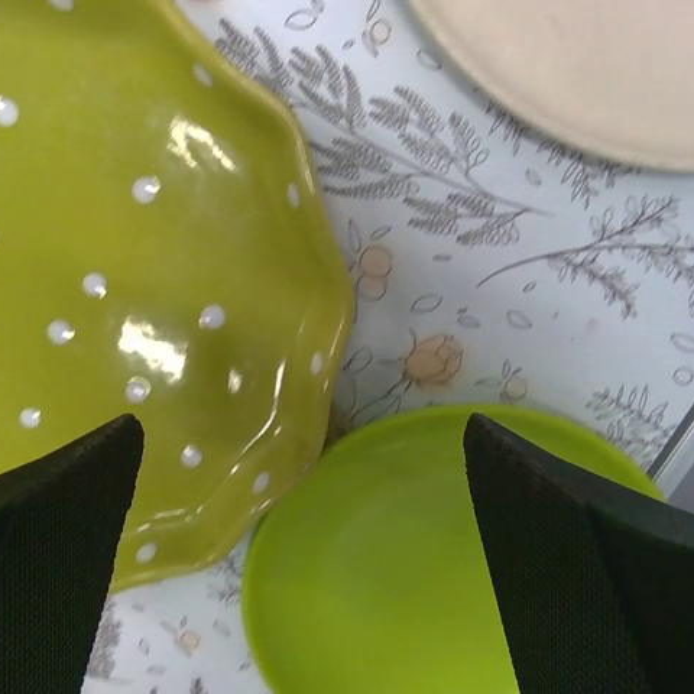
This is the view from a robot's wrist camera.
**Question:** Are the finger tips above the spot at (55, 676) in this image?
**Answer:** Yes.

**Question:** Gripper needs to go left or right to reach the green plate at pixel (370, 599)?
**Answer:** Pretty sure it's right.

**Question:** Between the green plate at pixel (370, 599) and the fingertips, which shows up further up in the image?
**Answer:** In the image, the fingertips appear further up.

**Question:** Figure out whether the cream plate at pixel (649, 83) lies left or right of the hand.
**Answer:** The answer is right.

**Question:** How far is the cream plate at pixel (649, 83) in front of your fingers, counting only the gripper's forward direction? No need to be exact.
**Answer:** Roughly 0.08 m.

